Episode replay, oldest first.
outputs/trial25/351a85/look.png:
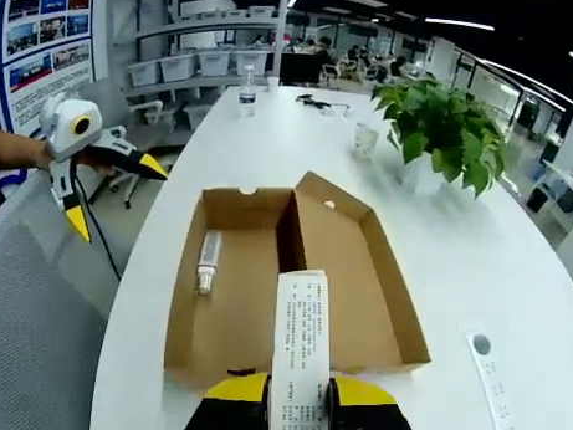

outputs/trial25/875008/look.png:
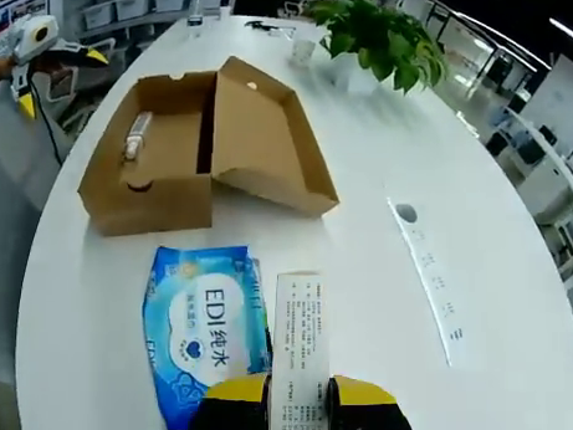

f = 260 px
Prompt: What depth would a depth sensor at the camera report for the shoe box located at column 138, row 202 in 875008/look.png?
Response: roughly 0.251 meters

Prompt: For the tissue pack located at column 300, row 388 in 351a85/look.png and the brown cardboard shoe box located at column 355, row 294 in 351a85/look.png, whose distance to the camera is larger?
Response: the brown cardboard shoe box

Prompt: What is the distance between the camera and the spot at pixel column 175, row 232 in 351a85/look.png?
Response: roughly 0.458 meters

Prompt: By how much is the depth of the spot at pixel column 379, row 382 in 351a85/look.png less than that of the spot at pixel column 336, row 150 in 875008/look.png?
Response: 0.200 meters

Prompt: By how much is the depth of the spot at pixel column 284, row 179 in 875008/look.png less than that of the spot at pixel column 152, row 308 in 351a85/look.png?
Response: 0.067 meters

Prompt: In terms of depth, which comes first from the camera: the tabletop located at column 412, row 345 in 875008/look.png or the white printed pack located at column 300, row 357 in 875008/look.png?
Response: the white printed pack

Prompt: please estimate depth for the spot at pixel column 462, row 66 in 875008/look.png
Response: roughly 4.196 meters

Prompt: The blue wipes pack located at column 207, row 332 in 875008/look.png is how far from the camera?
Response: roughly 0.211 meters

